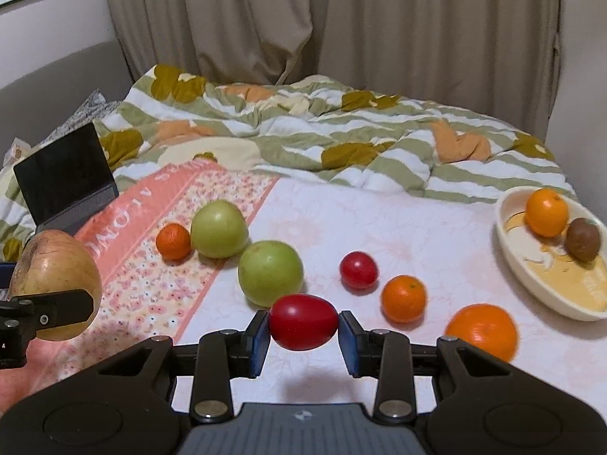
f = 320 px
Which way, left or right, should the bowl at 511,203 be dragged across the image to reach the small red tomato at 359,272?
left
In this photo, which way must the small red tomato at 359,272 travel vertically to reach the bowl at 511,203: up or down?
up
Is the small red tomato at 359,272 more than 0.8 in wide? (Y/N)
Y
